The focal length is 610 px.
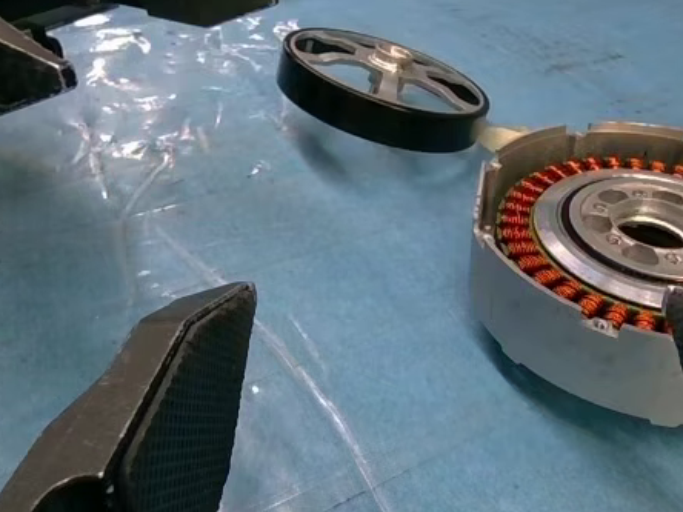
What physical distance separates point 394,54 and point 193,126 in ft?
0.29

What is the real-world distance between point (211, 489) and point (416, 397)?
2.82 inches

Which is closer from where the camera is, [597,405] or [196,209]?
[597,405]

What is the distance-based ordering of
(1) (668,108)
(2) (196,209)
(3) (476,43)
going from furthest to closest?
(3) (476,43)
(1) (668,108)
(2) (196,209)

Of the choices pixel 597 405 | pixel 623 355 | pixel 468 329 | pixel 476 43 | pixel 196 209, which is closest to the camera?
pixel 623 355

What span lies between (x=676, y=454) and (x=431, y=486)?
5.5cm

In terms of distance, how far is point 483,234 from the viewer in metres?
0.14

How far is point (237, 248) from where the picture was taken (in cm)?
19.2

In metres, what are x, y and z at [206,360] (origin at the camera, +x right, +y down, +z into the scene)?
(-0.017, 0.014, 0.081)

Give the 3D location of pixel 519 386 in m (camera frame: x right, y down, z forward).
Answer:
(0.043, 0.032, 0.145)

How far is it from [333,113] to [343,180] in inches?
0.97

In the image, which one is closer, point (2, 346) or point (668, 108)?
point (2, 346)

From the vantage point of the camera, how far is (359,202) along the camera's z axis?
0.686 feet

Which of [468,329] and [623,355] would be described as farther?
[468,329]

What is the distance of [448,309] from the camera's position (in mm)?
167

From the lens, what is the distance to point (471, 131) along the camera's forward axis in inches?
8.84

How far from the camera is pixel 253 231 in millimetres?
198

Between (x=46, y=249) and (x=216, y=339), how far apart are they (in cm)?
13.2

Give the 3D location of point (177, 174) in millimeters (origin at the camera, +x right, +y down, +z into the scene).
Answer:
(-59, -30, 227)

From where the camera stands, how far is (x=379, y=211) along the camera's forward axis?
204 millimetres

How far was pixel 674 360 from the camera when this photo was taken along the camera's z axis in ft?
0.38

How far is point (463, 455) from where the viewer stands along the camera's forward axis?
0.13 meters

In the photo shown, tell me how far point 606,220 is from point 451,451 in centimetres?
6.8
